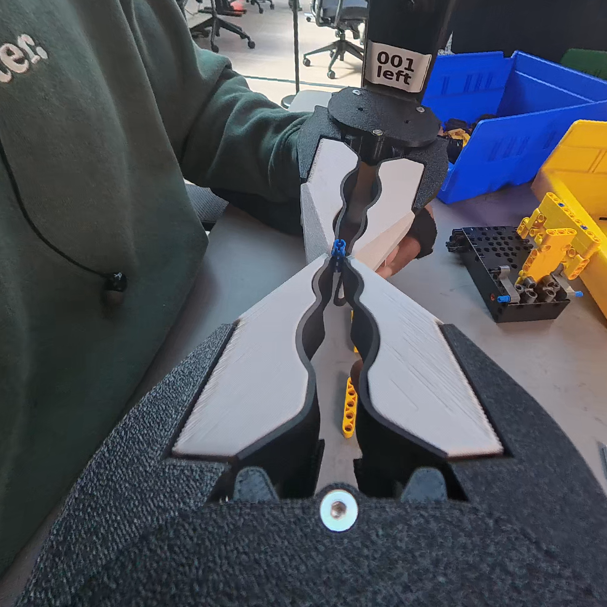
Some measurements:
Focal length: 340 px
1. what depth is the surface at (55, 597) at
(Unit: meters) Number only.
0.052
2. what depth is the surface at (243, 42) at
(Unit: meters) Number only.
3.502
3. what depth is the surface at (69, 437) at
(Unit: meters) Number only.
0.208
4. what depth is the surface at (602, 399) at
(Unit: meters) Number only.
0.226
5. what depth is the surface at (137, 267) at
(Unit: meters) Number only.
0.253
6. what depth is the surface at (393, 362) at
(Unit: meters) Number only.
0.082
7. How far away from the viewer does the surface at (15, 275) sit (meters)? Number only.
0.186
